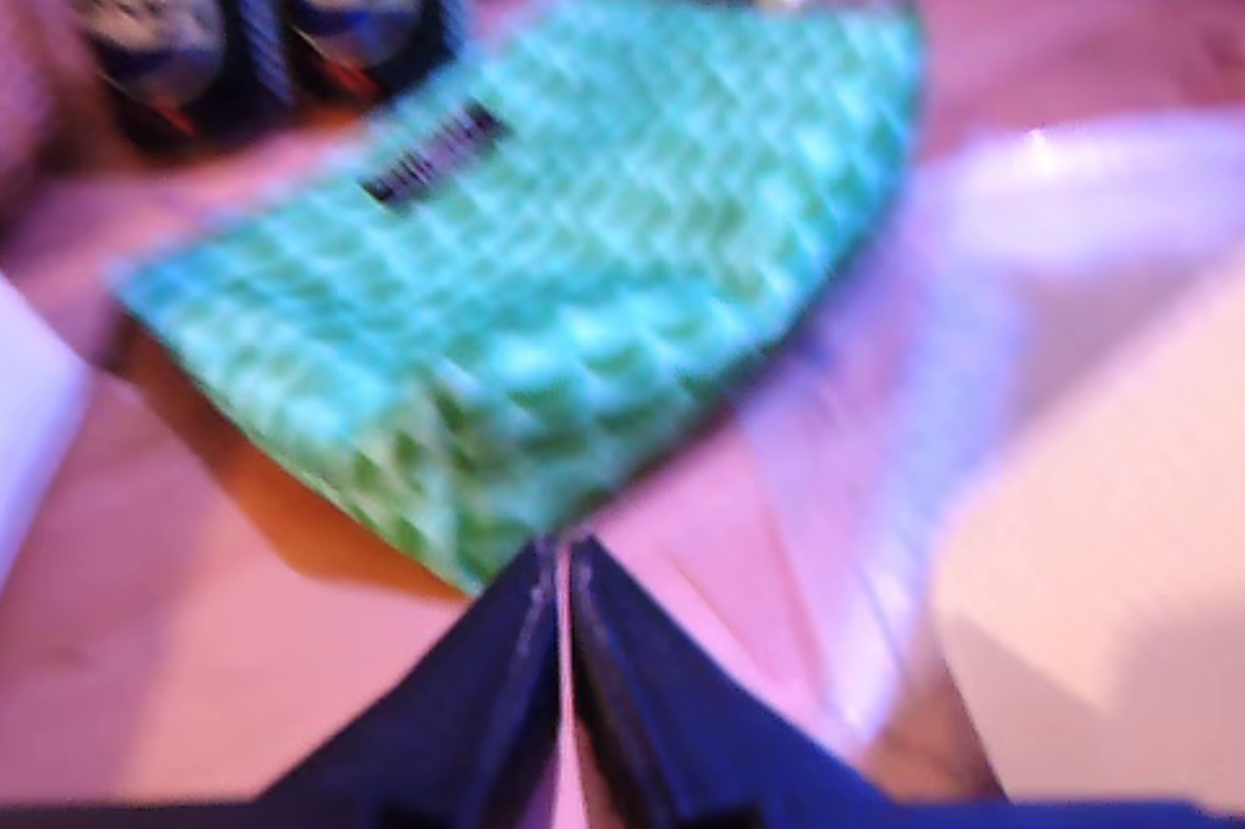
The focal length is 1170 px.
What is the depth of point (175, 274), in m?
0.33
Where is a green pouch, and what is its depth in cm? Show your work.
Pixel: (560, 279)
Edges: (270, 456), (901, 3)
Apparent size = √((901 - 270)² + (456 - 3)²) = 777 px
Real size ≈ 21.9 cm
Depth = focal length · real size / apparent size = 1170 · 21.9 / 777 = 33.0 cm
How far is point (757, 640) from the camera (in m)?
0.27
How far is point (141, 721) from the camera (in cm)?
26.8
